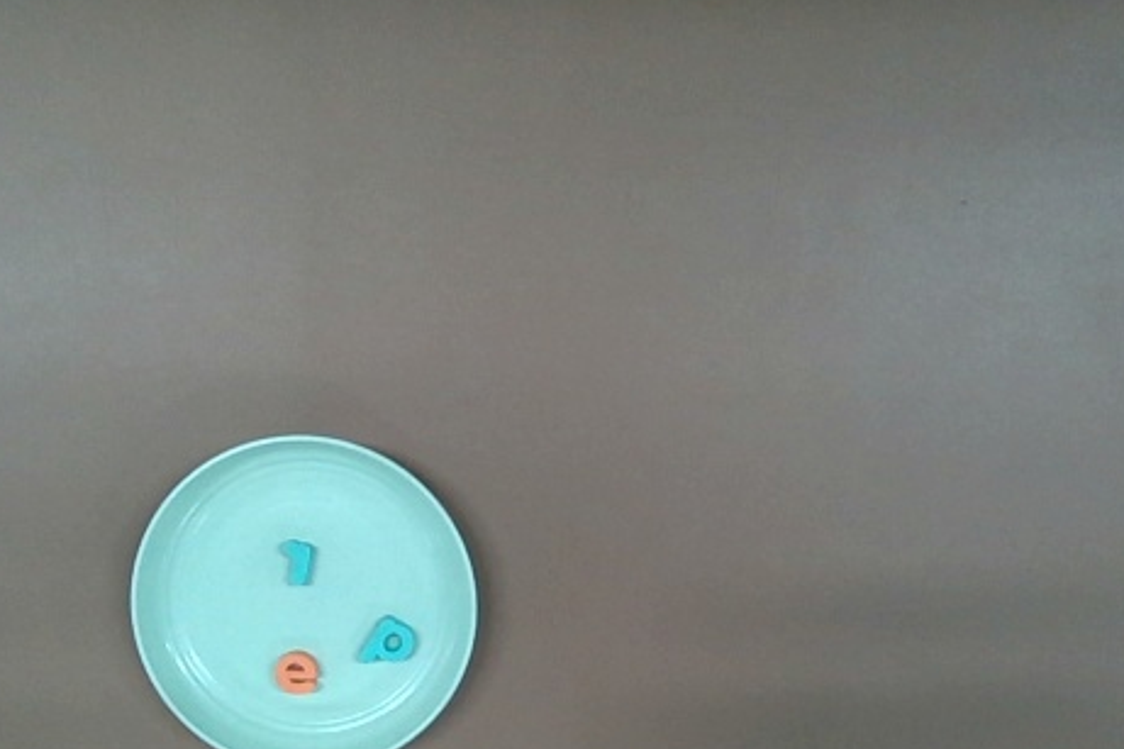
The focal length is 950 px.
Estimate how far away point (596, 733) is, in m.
0.57
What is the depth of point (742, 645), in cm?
56.7
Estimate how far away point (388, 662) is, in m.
0.56
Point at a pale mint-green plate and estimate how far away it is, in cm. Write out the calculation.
Location: (296, 542)
Edges: (132, 605), (476, 605)
Span in the image = 476 - 132 = 344 px
True span ≈ 19.9 cm
Depth = focal length × true span / span in the image = 950 × 19.9 / 344 = 55.0 cm
